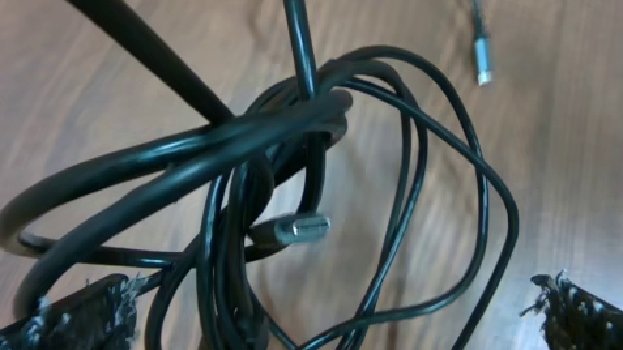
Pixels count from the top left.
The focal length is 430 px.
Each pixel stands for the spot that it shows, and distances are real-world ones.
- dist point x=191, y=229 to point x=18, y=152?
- about 13.0 cm
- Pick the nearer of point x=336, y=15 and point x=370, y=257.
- point x=370, y=257
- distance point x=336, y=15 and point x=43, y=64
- about 20.7 cm
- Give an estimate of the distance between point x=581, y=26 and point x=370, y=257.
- about 21.0 cm
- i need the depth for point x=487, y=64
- about 26.7 cm
